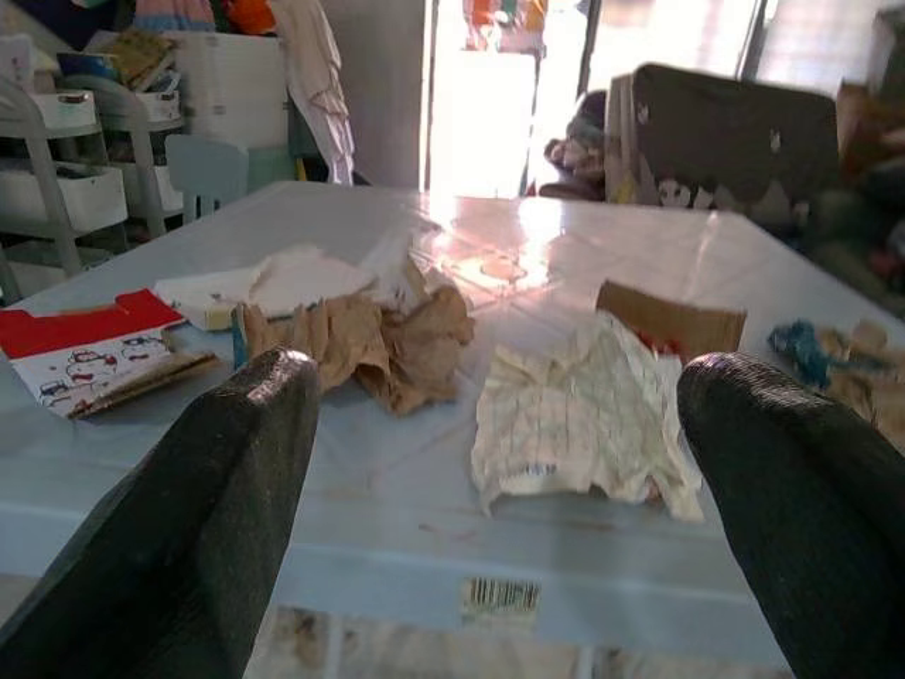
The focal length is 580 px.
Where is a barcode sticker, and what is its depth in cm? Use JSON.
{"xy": [495, 604], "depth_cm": 22.4}
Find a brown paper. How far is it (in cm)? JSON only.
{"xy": [699, 331], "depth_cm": 39.9}
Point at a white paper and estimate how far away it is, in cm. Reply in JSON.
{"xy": [576, 418], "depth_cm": 28.7}
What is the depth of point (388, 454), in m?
0.29
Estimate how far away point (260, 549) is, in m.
0.07
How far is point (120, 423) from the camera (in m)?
0.30
